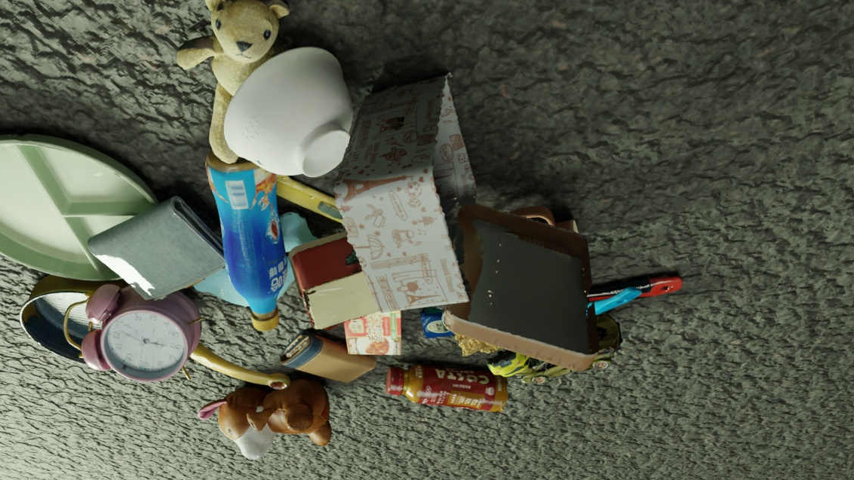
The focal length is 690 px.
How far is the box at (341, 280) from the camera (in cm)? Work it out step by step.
Edge pixels: (318, 239), (348, 320)
Actual size across the line of sight ≈ 9.2 cm
Apparent size = √((348 − 318)² + (320 − 239)²) = 86 px
Depth = focal length × actual size / apparent size = 690 × 9.2 / 86 = 73.8 cm
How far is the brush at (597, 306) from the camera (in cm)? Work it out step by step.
Edge pixels: (460, 345), (640, 294)
Actual size across the line of sight ≈ 21.9 cm
Apparent size = √((640 − 460)² + (345 − 294)²) = 187 px
Depth = focal length × actual size / apparent size = 690 × 21.9 / 187 = 80.8 cm
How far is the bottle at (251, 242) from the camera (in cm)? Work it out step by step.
Edge pixels: (237, 163), (270, 330)
Actual size across the line of sight ≈ 17.6 cm
Apparent size = √((270 − 237)² + (330 − 163)²) = 170 px
Depth = focal length × actual size / apparent size = 690 × 17.6 / 170 = 71.4 cm
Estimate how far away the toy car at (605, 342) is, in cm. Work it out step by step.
Edge pixels: (524, 382), (619, 323)
Actual size across the line of sight ≈ 14.7 cm
Apparent size = √((619 − 524)² + (382 − 323)²) = 112 px
Depth = focal length × actual size / apparent size = 690 × 14.7 / 112 = 90.6 cm
